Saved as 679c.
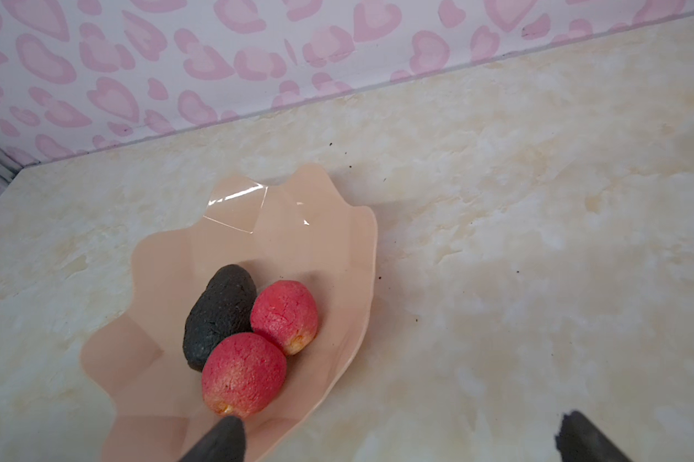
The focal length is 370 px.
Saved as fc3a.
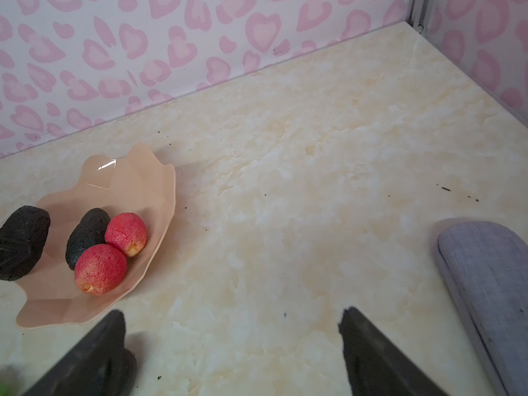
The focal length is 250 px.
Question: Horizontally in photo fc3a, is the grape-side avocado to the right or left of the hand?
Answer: Left.

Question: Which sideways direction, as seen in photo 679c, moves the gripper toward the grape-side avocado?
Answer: Left.

